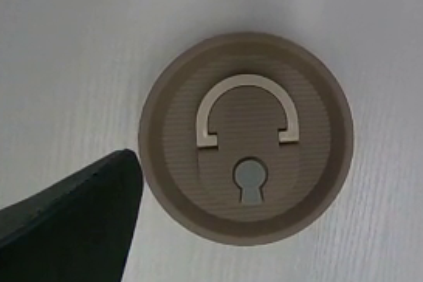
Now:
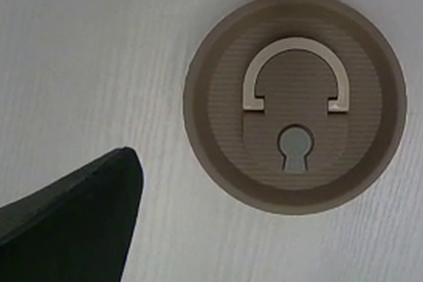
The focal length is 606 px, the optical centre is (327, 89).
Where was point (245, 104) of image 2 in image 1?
[199, 141]
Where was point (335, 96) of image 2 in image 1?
[285, 128]
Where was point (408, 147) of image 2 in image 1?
[359, 172]
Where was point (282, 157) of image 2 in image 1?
[238, 190]
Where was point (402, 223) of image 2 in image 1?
[359, 246]
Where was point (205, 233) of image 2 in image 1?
[168, 272]
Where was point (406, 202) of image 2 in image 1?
[362, 224]
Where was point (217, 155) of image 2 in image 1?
[175, 193]
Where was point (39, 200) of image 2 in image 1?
on the gripper
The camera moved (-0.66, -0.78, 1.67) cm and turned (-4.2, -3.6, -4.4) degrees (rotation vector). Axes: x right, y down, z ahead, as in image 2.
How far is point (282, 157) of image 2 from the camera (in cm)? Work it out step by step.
In image 1: (238, 190)
Lens distortion: small
Corrected for the turn = (238, 190) rotated by (4.2, 3.6, 4.4) degrees = (272, 139)
Parallax in y = 139 - 157 = -18 px
Pixels from centre = 139 - 89 = 50 px
Depth = (focal length × move down - pixels from centre × move ahead) / parallax = (606 × (-0.78) - 50 × 1.67) / (-18) = (-472.68 - 83.5) / (-18) = -556.18 / (-18) = 30.9 cm
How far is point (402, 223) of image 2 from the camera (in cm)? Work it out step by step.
In image 1: (359, 246)
Lens distortion: small
Corrected for the turn = (359, 246) rotated by (4.2, 3.6, 4.4) degrees = (386, 203)
Parallax in y = 203 - 223 = -20 px
Pixels from centre = 203 - 89 = 114 px
Depth = (focal length × move down - pixels from centre × move ahead) / parallax = (606 × (-0.78) - 114 × 1.67) / (-20) = (-472.68 - 190.38) / (-20) = -663.06 / (-20) = 33.2 cm
